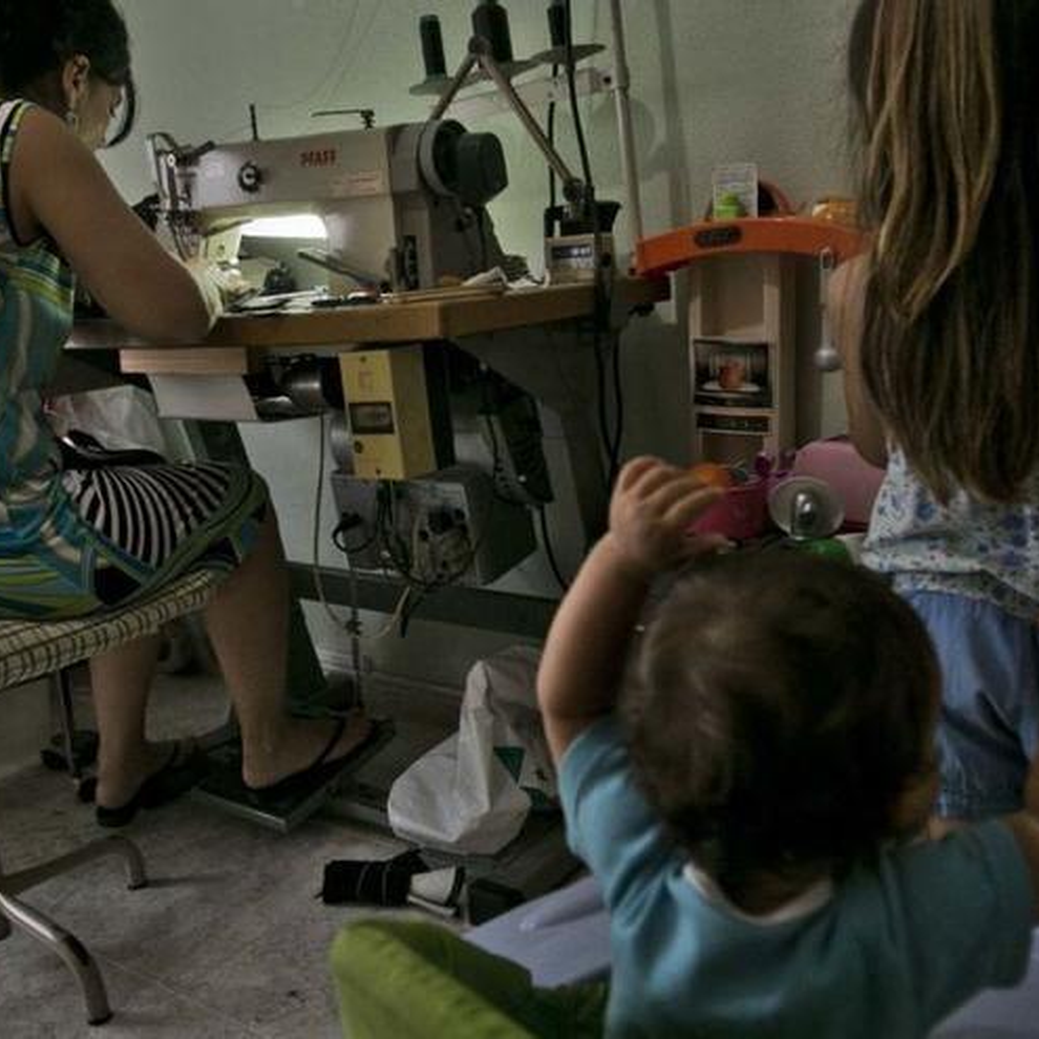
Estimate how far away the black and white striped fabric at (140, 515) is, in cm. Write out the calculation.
Opposite edges: (65, 482), (236, 482)
Real span ≈ 22.5 cm
Apparent span = 236 − 65 = 171 px
Focal length ≈ 1190 px
Distance from the camera = focal length × real span ÷ apparent span = 1190 × 22.5 ÷ 171 = 156.6 cm
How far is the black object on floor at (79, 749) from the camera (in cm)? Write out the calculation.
Opposite edges: (40, 751), (97, 751)
Real span ≈ 11.0 cm
Apparent span = 97 − 40 = 57 px
Distance from the camera = focal length × real span ÷ apparent span = 1190 × 11.0 ÷ 57 = 229.6 cm
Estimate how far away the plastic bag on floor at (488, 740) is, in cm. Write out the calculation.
Opposite edges: (535, 650), (406, 842)
Real span ≈ 34.0 cm
Apparent span = √((535 − 406)² + (842 − 650)²) = 231 px
Distance from the camera = focal length × real span ÷ apparent span = 1190 × 34.0 ÷ 231 = 175.2 cm
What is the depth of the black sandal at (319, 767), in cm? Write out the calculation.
Opposite edges: (254, 804), (378, 720)
Real span ≈ 25.1 cm
Apparent span = √((378 − 254)² + (804 − 720)²) = 150 px
Distance from the camera = focal length × real span ÷ apparent span = 1190 × 25.1 ÷ 150 = 199.1 cm
